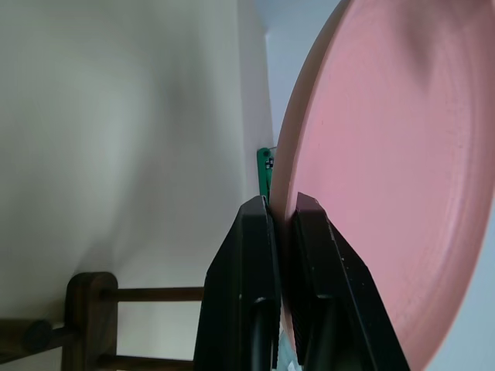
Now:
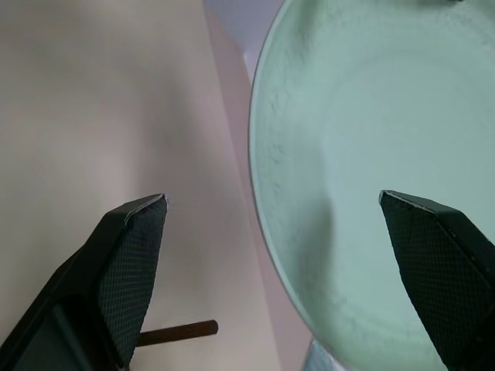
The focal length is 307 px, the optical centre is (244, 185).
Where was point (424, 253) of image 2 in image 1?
on the gripper
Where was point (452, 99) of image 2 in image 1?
out of view
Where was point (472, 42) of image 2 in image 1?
out of view
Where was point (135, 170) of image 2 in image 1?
[144, 128]
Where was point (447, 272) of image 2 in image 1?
on the gripper
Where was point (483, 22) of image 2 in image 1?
out of view
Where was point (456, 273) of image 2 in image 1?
on the gripper
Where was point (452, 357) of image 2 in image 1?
on the gripper
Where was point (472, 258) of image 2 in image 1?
on the gripper
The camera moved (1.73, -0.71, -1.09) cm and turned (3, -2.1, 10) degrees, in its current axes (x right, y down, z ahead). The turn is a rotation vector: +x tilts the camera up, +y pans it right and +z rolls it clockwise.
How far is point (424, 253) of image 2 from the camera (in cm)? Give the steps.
Same point in image 1: it moves with the camera, so can't triangulate
Depth ~ 7.8 cm
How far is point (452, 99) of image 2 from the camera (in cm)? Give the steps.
Same point in image 1: out of view, so can't triangulate
Depth ~ 15.0 cm
